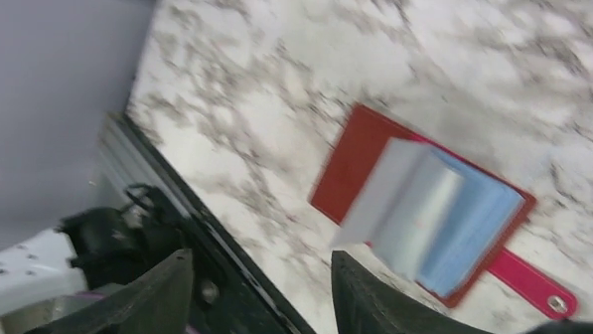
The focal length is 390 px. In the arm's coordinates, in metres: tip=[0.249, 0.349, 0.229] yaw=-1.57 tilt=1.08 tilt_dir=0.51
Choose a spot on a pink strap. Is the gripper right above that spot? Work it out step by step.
Pink strap: pixel (556, 301)
Going straight down, the gripper lands at: (446, 232)
Offset right in the picture ≈ 0.069 m
Offset up in the picture ≈ -0.043 m
Picture right, in the arm's axes = (cos(yaw), sin(yaw)) = (cos(-1.57), sin(-1.57)) = (0.001, -1.000)
Picture up, in the arm's axes = (-sin(yaw), cos(yaw)) = (1.000, 0.001)
Move = offset right · picture right + offset up · picture up = 0.069 · (0.001, -1.000) + (-0.043) · (1.000, 0.001) = (-0.043, -0.069) m
New position = tip + move = (0.249, 0.349) + (-0.043, -0.069) = (0.206, 0.280) m
Distance to move = √((-0.043)² + (-0.069)²) = 0.081 m
Lined up (within 0.02 m)? 0.081 ≥ 0.02, so no
